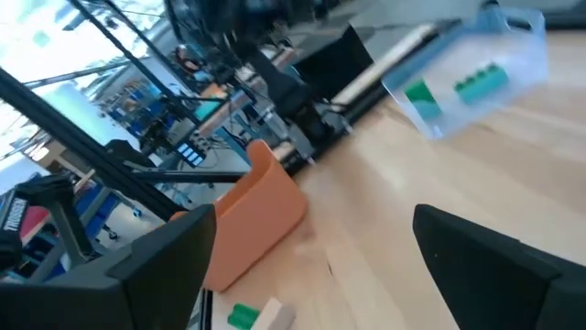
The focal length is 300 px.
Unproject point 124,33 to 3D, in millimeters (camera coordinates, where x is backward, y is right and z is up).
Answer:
(-3100, -1749, 1366)

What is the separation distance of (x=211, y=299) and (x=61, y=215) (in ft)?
1.45

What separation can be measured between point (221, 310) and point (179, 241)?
48.6 cm

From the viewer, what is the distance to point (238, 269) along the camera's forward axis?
0.51 m

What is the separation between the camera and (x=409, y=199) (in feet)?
1.32

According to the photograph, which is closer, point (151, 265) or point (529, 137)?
point (151, 265)

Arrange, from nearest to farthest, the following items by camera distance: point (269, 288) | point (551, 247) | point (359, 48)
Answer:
1. point (551, 247)
2. point (269, 288)
3. point (359, 48)

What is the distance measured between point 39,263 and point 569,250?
3.99 metres

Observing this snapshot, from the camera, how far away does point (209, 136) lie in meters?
1.85

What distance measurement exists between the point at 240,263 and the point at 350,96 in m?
0.46

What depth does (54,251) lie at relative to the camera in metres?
3.06

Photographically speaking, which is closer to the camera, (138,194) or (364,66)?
(138,194)

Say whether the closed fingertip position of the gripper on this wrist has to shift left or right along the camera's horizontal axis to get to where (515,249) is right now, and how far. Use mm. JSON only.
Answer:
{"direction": "right", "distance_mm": 42}

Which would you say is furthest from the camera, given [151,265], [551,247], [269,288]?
[269,288]

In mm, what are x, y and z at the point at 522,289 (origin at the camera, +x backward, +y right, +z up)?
(-62, 49, -27)

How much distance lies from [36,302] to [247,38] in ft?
1.30

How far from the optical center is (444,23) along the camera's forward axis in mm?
641

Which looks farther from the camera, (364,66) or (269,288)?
(364,66)

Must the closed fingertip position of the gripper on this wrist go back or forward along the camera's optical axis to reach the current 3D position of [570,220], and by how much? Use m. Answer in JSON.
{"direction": "forward", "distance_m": 0.154}

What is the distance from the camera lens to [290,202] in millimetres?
501

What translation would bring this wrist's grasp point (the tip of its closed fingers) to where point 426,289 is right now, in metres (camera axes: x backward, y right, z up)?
(-0.195, 0.130, -0.112)

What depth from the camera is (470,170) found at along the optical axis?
37.0cm

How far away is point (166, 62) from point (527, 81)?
10.901 feet

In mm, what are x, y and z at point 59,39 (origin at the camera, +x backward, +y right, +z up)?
(-3775, -2973, 1583)

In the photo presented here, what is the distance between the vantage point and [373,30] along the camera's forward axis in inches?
142.04

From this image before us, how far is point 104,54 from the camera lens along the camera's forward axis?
4.05 meters

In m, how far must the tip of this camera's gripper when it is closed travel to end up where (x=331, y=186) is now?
0.43
